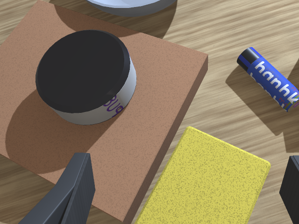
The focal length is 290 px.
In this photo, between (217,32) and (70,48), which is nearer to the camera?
(70,48)

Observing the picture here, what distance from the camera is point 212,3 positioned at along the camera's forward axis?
0.340 m

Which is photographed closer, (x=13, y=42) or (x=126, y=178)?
(x=126, y=178)

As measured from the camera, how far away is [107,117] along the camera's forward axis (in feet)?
0.842

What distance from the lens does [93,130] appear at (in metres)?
0.263

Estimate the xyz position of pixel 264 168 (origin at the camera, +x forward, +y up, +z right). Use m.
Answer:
(0.219, -0.043, 0.087)

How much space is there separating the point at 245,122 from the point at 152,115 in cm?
9.0

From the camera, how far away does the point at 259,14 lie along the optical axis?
32.2 centimetres

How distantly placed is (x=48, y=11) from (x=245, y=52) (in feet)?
0.731

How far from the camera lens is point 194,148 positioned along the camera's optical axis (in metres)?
0.235

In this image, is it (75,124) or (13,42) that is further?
(13,42)

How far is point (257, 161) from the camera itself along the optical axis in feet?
0.729

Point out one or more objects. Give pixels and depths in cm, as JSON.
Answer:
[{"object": "can", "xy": [86, 77], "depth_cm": 24.6}, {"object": "battery", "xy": [270, 79], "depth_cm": 26.5}, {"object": "sponge", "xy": [205, 183], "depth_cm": 22.2}, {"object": "box", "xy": [53, 140], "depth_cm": 26.6}]

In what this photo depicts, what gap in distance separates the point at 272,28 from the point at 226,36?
0.049 m

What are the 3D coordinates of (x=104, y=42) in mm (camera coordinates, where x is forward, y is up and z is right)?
(258, 61, -39)

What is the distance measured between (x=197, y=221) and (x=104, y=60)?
0.150 metres

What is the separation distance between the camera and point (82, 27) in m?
0.317

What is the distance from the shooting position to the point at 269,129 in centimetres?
26.6
